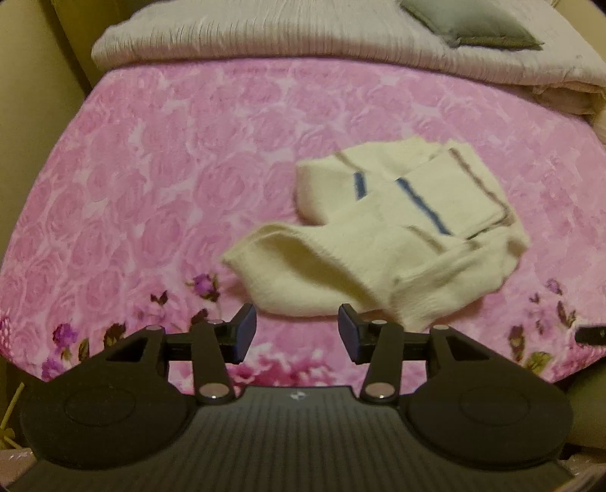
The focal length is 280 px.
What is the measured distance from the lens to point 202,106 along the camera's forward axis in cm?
57.3

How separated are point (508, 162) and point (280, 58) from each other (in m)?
0.651

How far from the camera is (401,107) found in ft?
1.876

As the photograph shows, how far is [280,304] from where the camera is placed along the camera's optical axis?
1.152 ft

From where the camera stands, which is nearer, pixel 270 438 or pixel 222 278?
pixel 270 438

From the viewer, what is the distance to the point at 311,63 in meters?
0.646

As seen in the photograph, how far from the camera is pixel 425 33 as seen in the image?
60.9 cm

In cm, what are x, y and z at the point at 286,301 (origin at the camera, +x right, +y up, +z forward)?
(-1.5, -7.1, 35.0)

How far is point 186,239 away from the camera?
0.423 metres

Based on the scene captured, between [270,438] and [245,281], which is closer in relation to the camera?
[270,438]

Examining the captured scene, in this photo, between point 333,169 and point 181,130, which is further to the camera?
point 181,130

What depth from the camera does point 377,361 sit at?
0.076 m

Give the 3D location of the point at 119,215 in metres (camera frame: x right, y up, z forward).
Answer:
(-0.332, 0.054, 0.447)

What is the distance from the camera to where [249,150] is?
507mm

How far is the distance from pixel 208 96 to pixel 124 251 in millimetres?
415

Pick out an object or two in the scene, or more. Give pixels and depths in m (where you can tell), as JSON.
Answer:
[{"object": "pink rose-patterned bed", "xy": [170, 170], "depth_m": 0.489}, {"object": "folded pale blanket", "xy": [303, 41], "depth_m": 0.622}, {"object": "grey cushion", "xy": [473, 22]}, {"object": "cream knitted garment", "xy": [378, 231], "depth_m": 0.358}]

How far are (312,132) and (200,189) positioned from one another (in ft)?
0.795

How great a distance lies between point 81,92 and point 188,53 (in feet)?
4.574
